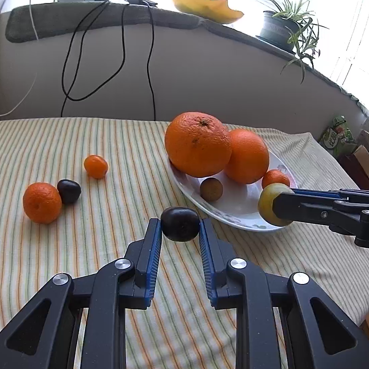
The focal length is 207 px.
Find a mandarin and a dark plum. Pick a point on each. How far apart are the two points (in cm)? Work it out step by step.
Mandarin: at (42, 203), depth ≈ 15.0 cm
Dark plum: at (180, 224), depth ≈ 11.5 cm
Difference across the image ≈ 12.1 cm
Depth difference = 15.0 - 11.5 = 3.5 cm
Total distance = √(difference across the image² + depth difference²) = √(12.1² + 3.5²) = 12.6 cm
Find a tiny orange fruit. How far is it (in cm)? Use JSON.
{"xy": [96, 166], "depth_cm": 21.3}
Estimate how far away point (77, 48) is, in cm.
32.4
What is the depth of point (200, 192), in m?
0.227
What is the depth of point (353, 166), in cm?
66.3
